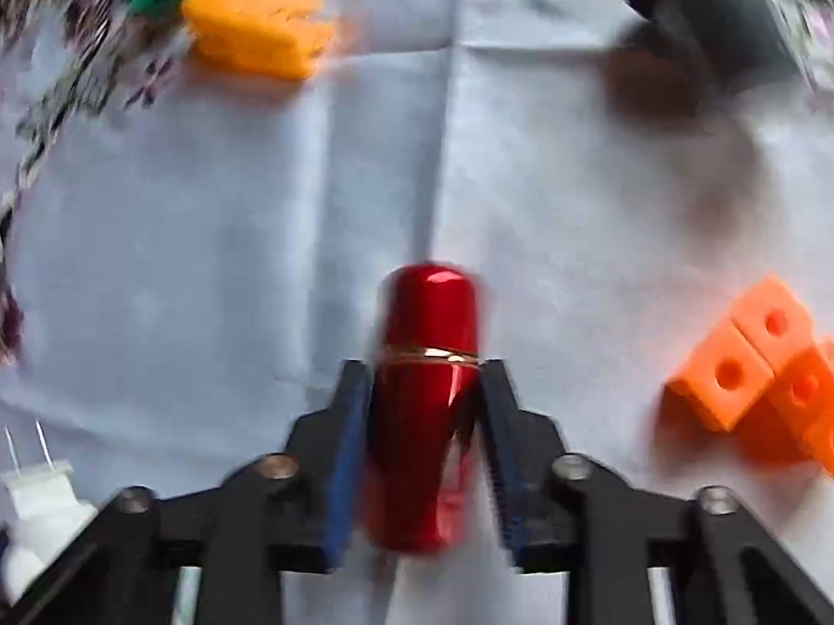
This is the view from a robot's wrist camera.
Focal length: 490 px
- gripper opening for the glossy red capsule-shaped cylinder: 2.3cm.
